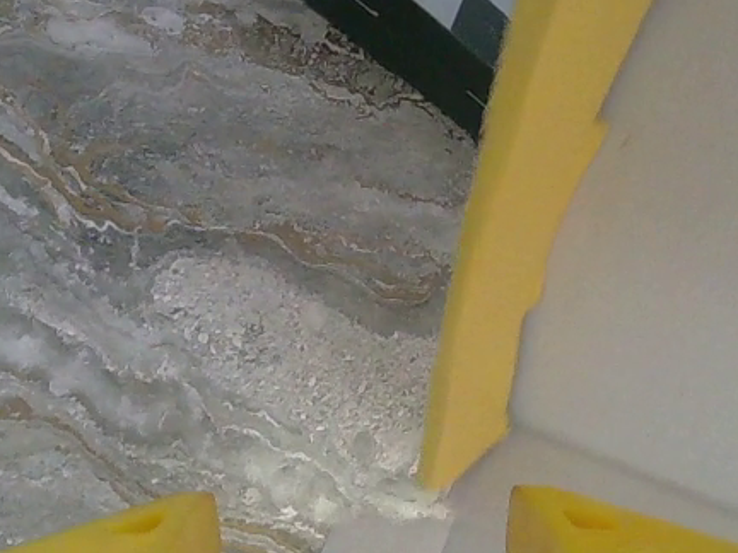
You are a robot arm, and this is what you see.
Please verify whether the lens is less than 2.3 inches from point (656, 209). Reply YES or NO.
NO.
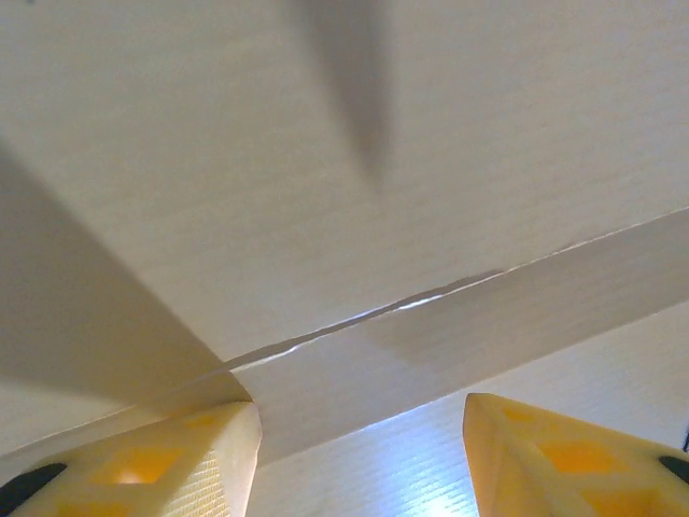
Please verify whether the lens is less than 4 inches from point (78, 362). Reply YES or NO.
YES.
